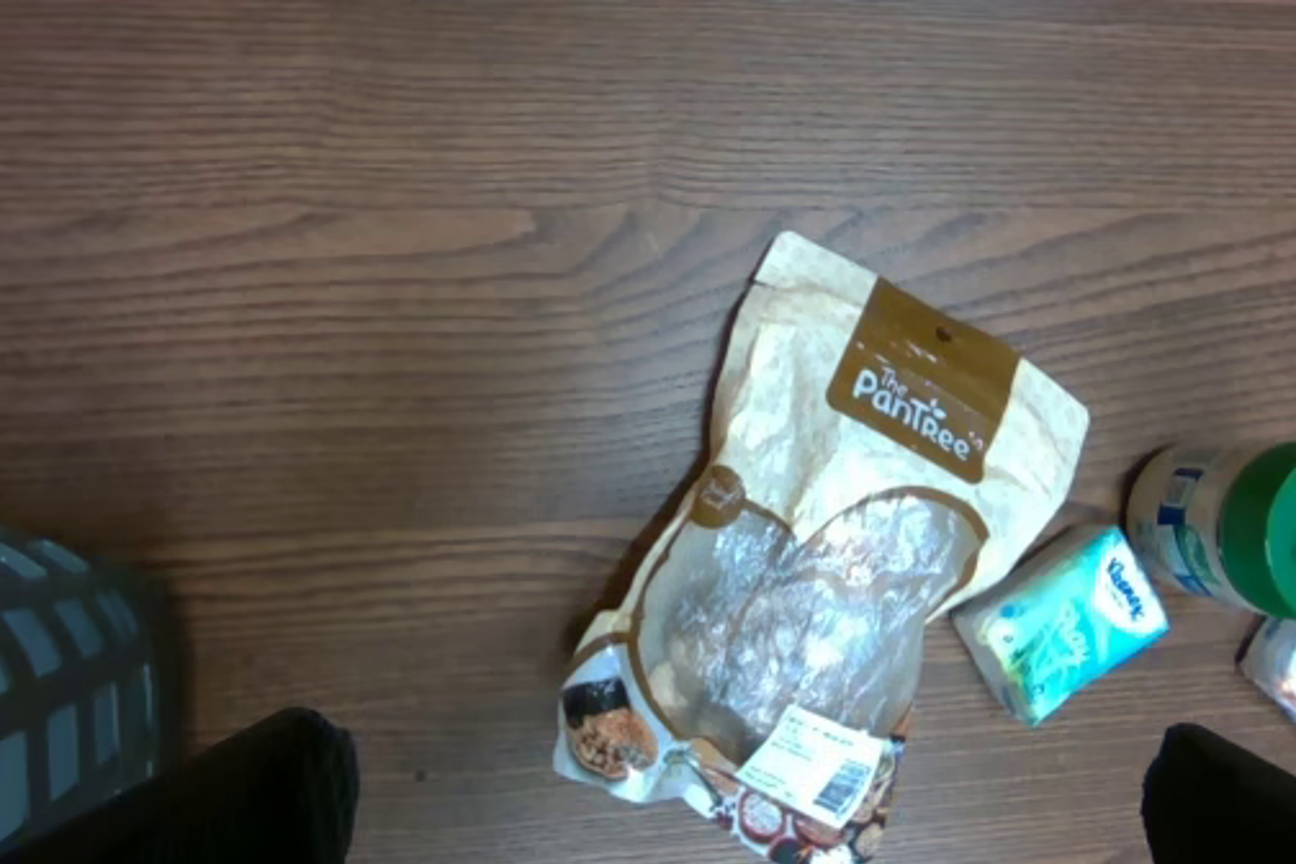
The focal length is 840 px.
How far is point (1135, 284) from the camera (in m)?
0.36
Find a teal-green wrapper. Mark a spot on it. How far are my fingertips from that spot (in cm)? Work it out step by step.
Where the fingertips would meet: pixel (736, 761), depth ≈ 9.5 cm
Teal-green wrapper: pixel (1068, 615), depth ≈ 33.1 cm
Forward = object depth - fingertip depth = 33.1 - 9.5 = 23.6 cm
Right of the fingertips ≈ 13.0 cm
Down from the fingertips ≈ 2.6 cm
Straight-line distance = sqrt(forward^2 + right^2 + down^2) = sqrt(23.6^2 + 13.0^2 + 2.6^2) = 27.1 cm
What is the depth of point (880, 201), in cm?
34.7
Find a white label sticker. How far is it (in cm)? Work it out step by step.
Pixel: (811, 767)
Edge pixels: (767, 743), (866, 788)
Span in the image = sqrt((866 - 767)^2 + (788 - 743)^2) = 109 px
True span ≈ 4.1 cm
Distance from the camera = focal length * true span / span in the image = 840 * 4.1 / 109 = 31.6 cm
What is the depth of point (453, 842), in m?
0.33
